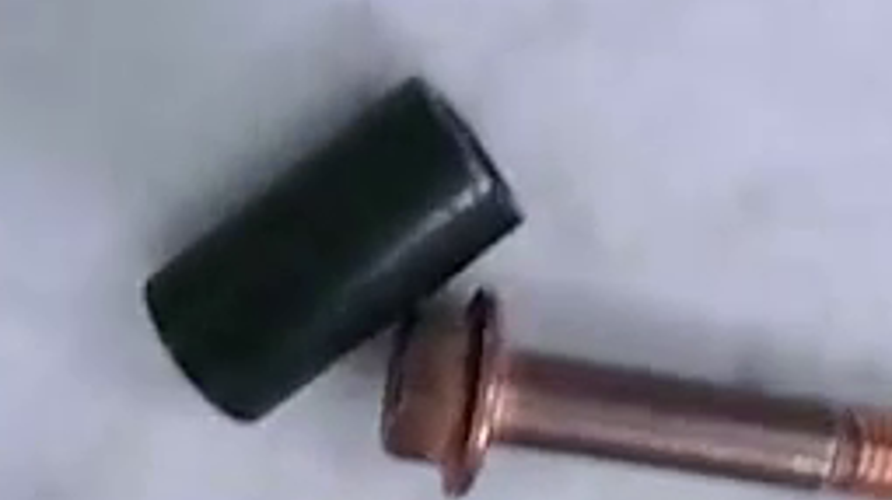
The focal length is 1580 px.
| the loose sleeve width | 17 millimeters. |
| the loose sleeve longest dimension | 33 millimeters. |
